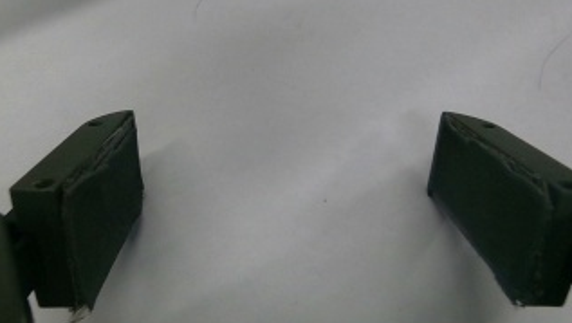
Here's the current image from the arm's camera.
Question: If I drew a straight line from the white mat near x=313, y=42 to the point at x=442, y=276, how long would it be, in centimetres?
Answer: 7.8 centimetres

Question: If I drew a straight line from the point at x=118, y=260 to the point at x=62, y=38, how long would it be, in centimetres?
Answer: 7.6 centimetres

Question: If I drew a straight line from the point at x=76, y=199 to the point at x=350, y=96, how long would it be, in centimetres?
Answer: 8.3 centimetres

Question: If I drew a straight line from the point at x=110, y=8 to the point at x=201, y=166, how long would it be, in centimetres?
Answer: 6.7 centimetres

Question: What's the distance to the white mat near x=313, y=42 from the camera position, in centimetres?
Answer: 12.6 centimetres

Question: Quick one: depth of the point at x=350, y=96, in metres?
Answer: 0.119 metres

